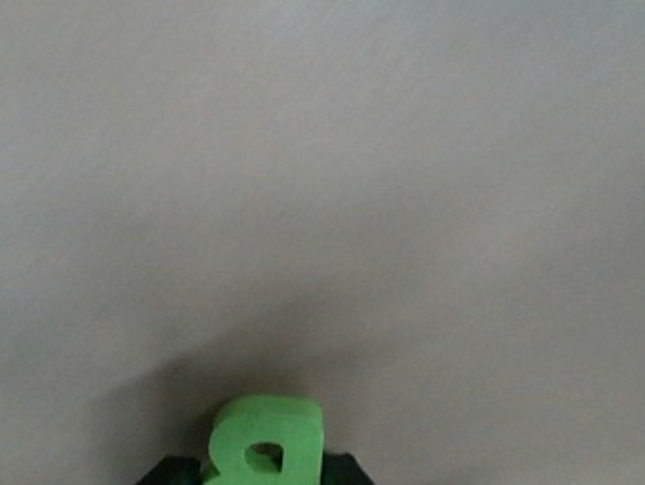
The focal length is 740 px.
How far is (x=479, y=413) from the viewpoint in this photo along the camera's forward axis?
16.2 cm

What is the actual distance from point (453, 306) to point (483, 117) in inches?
1.56

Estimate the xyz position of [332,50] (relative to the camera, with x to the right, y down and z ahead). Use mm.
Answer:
(2, -38, 146)

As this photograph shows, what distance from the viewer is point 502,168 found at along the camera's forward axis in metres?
0.152

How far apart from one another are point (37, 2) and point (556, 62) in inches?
4.09

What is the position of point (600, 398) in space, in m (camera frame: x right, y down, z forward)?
(0.060, 0.034, 0.162)

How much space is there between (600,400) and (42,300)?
12.1 cm

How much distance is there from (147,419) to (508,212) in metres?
0.088

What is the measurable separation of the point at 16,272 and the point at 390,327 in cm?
7.9

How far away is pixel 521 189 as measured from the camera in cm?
15.3

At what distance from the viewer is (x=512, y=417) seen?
16.2 cm

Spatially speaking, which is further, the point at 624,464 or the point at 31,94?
the point at 624,464

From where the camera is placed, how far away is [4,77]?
0.144 meters

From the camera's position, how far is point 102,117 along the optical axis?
0.146m

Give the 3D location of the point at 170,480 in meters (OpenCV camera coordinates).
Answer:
(-0.029, 0.046, 0.143)

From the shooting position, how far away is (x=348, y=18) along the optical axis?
0.145 meters

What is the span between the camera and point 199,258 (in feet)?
0.500

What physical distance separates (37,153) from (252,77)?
0.152 feet

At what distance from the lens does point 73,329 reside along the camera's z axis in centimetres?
15.4
